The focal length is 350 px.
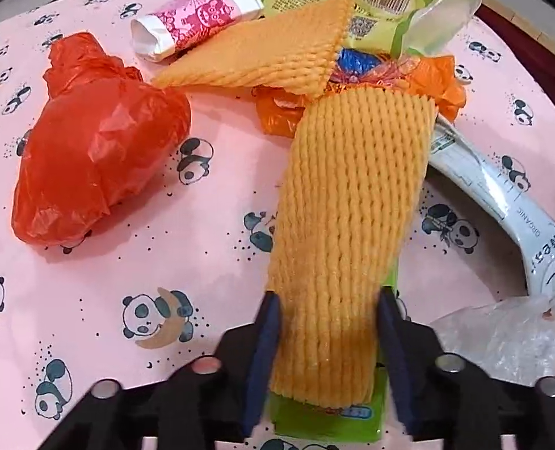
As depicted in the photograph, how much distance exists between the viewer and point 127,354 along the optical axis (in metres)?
0.143

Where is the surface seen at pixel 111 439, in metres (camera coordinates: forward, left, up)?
(0.058, 0.037, -0.046)

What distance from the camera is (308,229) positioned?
0.134m

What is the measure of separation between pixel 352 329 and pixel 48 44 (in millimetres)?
372

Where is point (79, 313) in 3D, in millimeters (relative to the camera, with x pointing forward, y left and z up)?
(150, 100, -44)

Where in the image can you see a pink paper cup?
(196, 18)

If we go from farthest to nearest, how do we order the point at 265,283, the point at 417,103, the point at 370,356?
the point at 265,283 → the point at 417,103 → the point at 370,356

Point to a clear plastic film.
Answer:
[502,339]

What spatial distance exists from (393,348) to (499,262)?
0.413ft

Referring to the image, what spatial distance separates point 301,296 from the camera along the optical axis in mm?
125

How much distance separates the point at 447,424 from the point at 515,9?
0.497 metres

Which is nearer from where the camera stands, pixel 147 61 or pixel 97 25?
pixel 147 61

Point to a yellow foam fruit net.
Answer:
(349, 226)

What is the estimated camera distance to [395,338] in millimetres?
91

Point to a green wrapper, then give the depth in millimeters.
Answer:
[326,421], 118 millimeters

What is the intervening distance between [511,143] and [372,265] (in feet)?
0.633

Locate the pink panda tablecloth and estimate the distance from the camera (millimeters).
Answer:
(42, 293), 153 millimeters

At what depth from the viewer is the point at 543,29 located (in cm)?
29.9

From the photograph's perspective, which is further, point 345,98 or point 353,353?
point 345,98

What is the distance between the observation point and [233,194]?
18.7 centimetres

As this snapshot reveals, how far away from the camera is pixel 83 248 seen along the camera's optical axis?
0.545 feet

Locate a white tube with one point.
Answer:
(513, 213)

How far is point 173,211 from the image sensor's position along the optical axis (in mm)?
180
